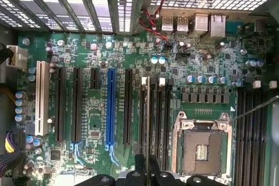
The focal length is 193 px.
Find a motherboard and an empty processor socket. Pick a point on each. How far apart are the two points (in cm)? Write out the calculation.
Motherboard: at (121, 54), depth ≈ 23.8 cm
Empty processor socket: at (203, 148), depth ≈ 24.2 cm
Difference in the image plane ≈ 15.6 cm
Depth difference = 24.2 - 23.8 = 0.4 cm
Total distance = √(difference in the image plane² + depth difference²) = √(15.6² + 0.4²) = 15.6 cm
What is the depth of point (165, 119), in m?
0.239
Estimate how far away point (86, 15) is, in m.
0.189
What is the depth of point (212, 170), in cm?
24.3
